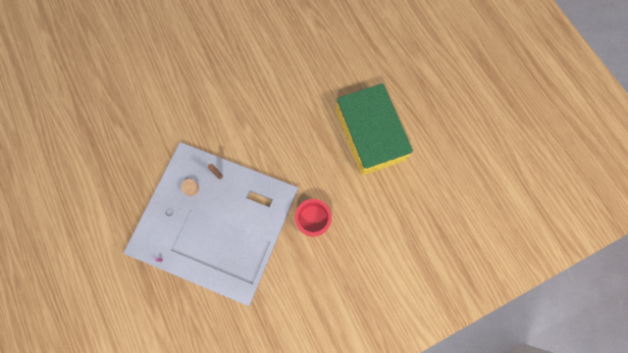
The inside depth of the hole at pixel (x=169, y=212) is 4 mm.
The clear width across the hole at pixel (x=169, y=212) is 9 mm.
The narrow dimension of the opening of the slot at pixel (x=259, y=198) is 10 mm.
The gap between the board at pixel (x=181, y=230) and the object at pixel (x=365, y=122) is 76 mm.
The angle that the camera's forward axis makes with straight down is 15 deg.
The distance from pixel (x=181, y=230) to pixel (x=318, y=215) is 158 mm.
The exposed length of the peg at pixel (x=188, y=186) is 11 mm.
